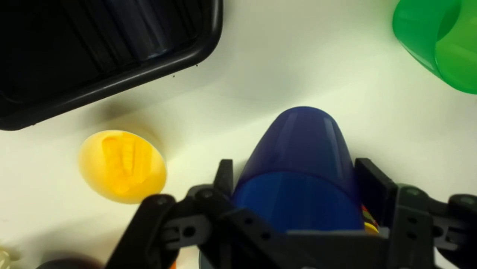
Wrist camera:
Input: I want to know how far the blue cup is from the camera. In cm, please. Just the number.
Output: 14.6
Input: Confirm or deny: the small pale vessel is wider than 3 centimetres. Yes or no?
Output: yes
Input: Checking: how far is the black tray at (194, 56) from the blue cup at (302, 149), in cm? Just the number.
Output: 11.6
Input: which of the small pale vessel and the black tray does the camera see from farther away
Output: small pale vessel
